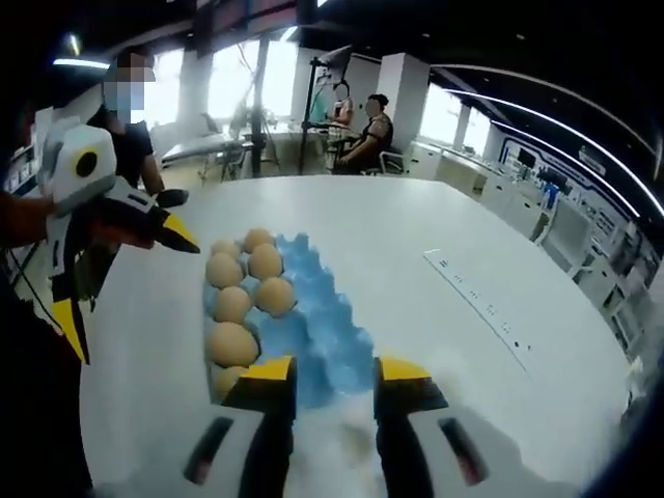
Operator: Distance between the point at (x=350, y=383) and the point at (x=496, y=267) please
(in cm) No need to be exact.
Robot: My estimate is 43 cm.
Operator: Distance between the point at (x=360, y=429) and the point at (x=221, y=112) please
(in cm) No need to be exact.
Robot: My estimate is 443 cm.
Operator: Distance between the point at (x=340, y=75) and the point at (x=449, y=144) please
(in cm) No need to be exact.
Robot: My estimate is 476 cm.
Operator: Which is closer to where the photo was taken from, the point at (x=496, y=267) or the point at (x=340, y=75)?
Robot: Going with the point at (x=496, y=267).
